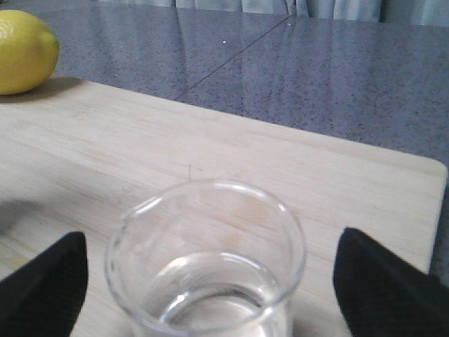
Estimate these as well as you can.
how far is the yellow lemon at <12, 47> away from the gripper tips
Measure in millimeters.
About 259 millimeters straight-line.
